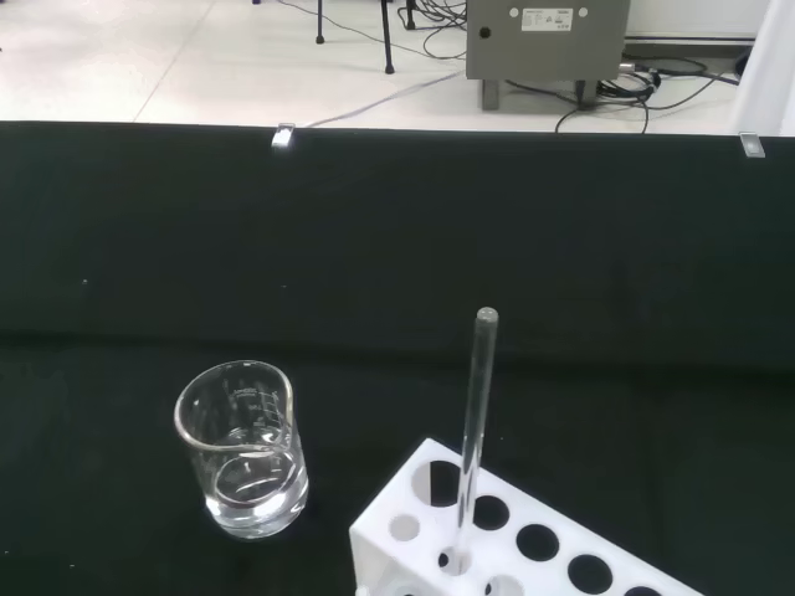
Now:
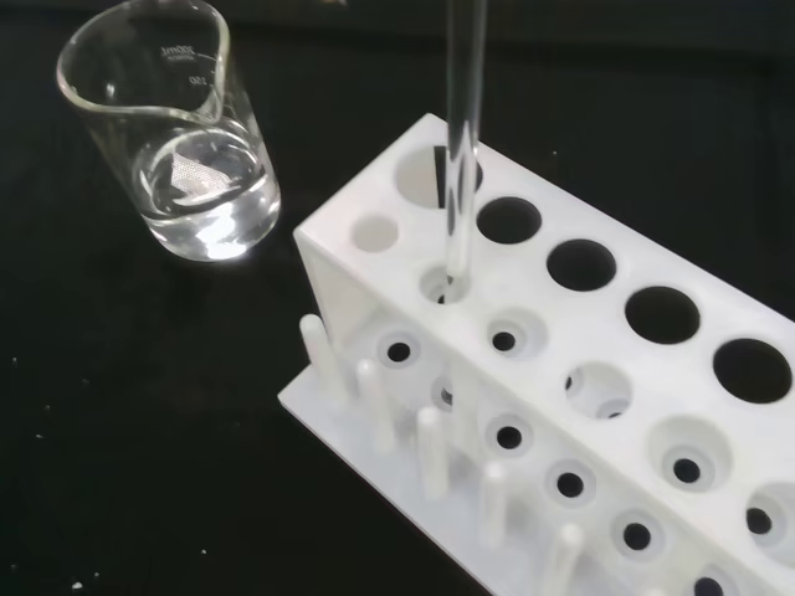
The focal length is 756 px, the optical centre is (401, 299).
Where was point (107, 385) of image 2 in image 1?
out of view
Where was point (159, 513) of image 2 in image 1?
out of view
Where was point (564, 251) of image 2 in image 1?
[525, 532]
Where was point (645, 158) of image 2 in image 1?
[563, 440]
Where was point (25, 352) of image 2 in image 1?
out of view
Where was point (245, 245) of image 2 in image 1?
[285, 524]
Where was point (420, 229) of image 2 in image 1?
[433, 522]
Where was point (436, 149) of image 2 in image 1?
[432, 463]
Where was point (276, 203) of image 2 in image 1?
[305, 488]
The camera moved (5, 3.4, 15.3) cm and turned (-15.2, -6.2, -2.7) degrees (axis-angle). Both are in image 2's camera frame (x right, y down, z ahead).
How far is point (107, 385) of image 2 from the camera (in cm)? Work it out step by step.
Match in image 1: out of view, so can't triangulate
Depth by eye: about 33.1 cm
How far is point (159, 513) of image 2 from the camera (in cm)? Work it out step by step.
Match in image 1: out of view, so can't triangulate
Depth by eye: about 29.8 cm
